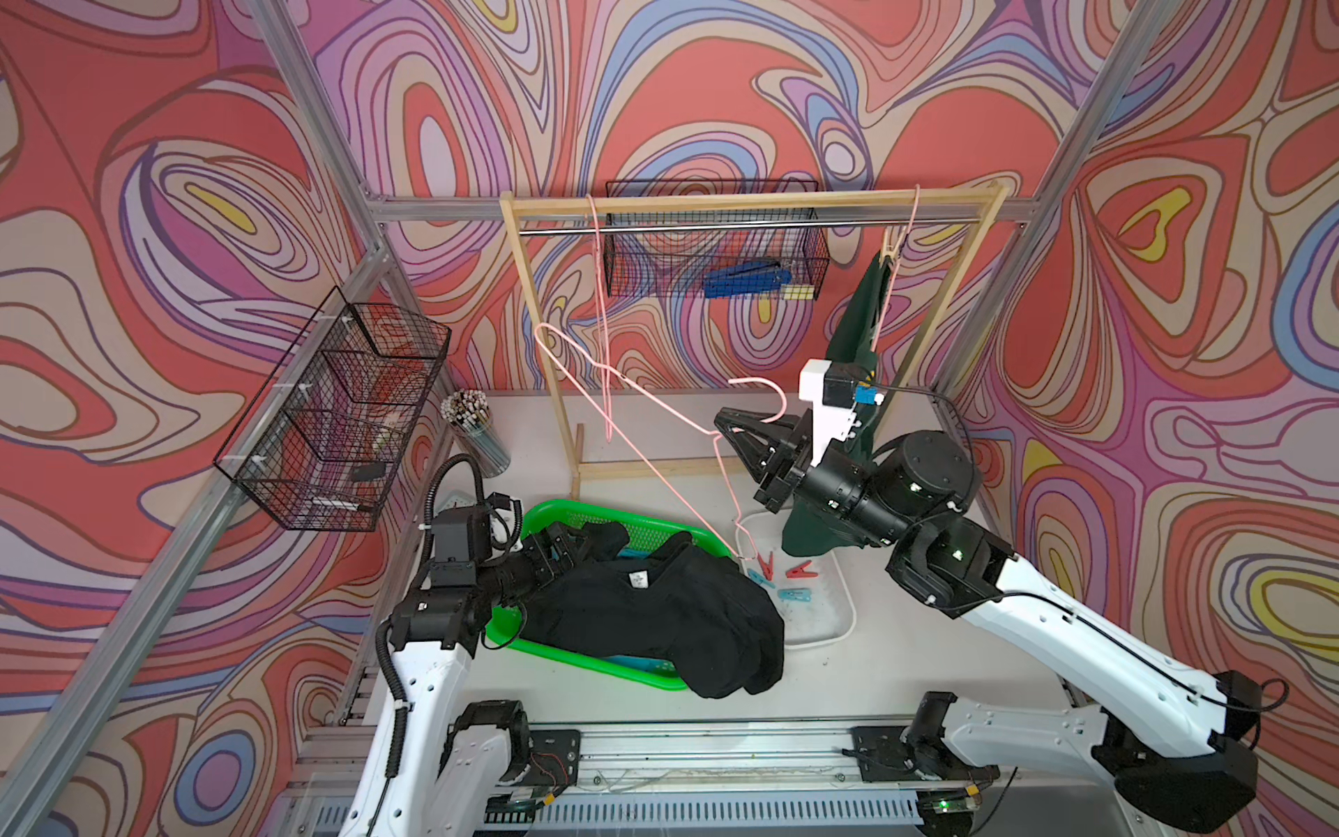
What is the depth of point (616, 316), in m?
1.111
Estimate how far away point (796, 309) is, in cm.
111.0
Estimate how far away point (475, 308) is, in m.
1.091
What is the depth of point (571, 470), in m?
1.039
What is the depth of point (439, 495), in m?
1.049
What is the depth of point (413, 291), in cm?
104.1
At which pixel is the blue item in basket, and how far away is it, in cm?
(734, 280), 83.6 cm
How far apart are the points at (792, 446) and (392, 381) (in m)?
0.856
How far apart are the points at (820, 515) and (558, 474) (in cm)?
69.2
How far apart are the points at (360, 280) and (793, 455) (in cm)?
81.7
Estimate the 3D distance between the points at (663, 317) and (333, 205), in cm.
61.9
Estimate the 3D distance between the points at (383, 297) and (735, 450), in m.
0.833
